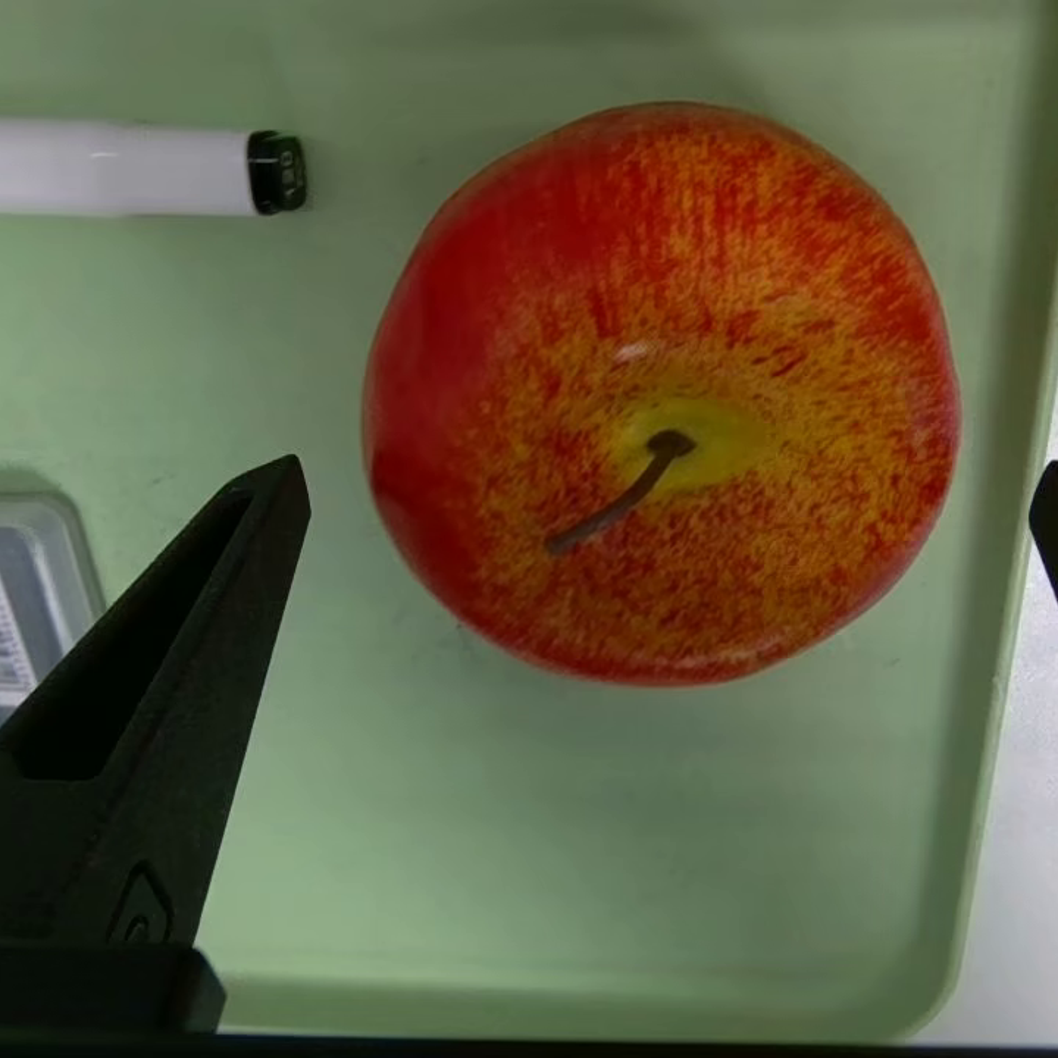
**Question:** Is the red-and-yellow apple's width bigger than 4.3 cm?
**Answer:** Yes

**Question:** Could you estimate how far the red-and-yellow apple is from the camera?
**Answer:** Approx. 10.7 cm

